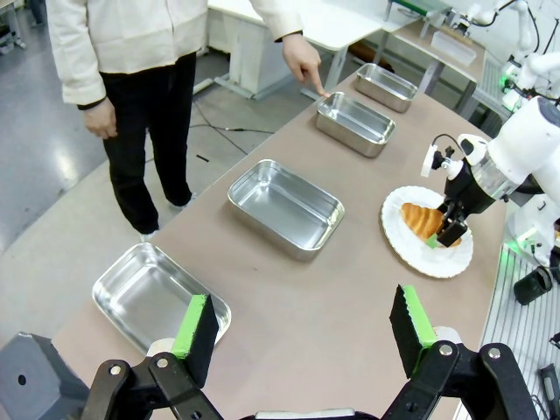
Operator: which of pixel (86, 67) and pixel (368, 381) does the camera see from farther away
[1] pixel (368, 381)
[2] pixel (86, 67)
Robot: 2
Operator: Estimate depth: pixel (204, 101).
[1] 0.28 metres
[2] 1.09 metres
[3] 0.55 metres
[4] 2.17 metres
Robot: 4
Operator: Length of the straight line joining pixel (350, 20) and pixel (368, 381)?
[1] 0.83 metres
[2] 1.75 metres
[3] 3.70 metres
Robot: 2
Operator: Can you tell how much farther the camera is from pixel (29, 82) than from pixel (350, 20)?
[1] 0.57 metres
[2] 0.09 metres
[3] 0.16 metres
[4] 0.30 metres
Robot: 1
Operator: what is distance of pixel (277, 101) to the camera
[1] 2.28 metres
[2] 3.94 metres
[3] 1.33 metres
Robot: 1
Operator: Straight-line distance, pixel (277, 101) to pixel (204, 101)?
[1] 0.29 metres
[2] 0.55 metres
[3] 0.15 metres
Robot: 2
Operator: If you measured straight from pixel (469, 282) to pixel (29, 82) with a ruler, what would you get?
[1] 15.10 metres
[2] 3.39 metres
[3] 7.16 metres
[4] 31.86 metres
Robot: 2
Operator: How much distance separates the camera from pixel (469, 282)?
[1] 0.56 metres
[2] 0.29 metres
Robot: 1
